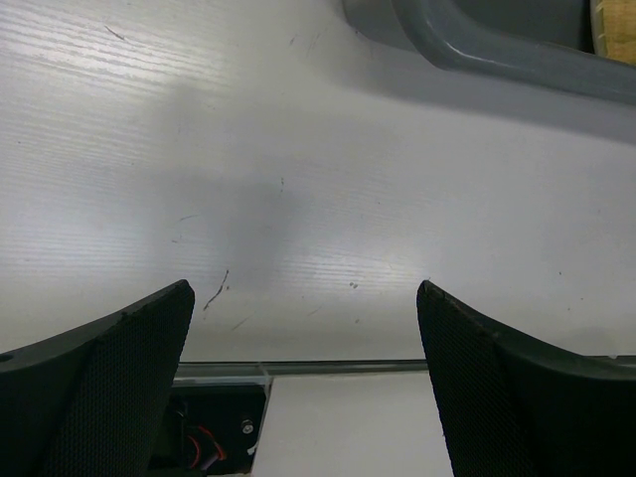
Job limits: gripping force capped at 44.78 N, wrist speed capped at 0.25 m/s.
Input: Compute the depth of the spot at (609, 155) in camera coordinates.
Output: Looks like 416mm.
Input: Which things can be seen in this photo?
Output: In view are two dark gripper fingers, a pale scuffed table, part of a grey bin with a tan item in it, a white panel, and a dark area with red wires.
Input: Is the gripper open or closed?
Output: It is open.
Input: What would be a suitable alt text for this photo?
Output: A gripper's two dark fingers hover over a scuffed pale tabletop with a grey bin at the upper right.
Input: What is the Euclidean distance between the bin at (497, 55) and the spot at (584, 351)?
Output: Approximately 514mm.
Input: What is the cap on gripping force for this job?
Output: The gripping force is capped at 44.78 N.
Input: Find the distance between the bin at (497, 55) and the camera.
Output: 168mm.
